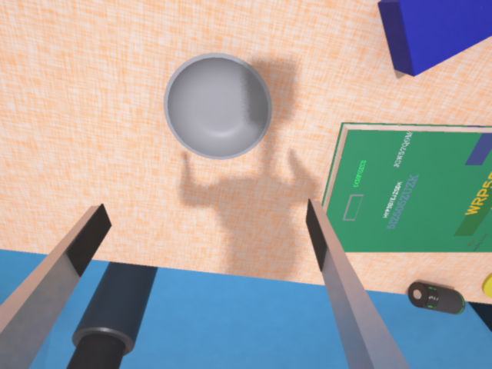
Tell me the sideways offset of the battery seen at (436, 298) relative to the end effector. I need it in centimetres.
Just about 26.5 centimetres to the right.

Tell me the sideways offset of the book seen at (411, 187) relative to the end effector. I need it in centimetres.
Just about 17.9 centimetres to the right.

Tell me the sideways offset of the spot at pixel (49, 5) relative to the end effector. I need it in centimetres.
Just about 11.8 centimetres to the left.

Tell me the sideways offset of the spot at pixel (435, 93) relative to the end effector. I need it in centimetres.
Just about 18.0 centimetres to the right.

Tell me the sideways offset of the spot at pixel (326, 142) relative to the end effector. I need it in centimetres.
Just about 9.3 centimetres to the right.

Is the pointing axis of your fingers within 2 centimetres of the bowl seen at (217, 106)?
Yes.

